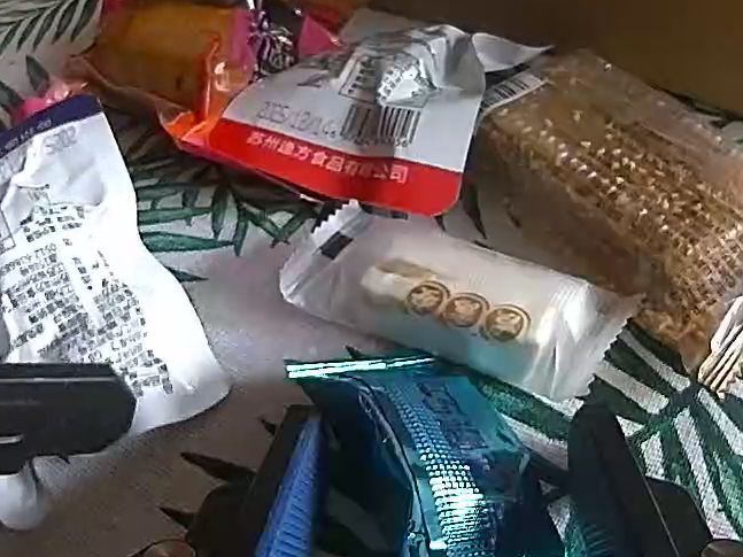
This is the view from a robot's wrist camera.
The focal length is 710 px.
Give me a length estimate for the white bar packet at pixel (534,326). Use cm. Answer: Best guess, 6.6 cm.
Jaw opening for the white bar packet at pixel (534,326)? Use cm. Answer: Something like 2.3 cm.
What's the z-distance of the white bar packet at pixel (534,326) from the camera? Use cm. Answer: Its depth is about 12.6 cm.
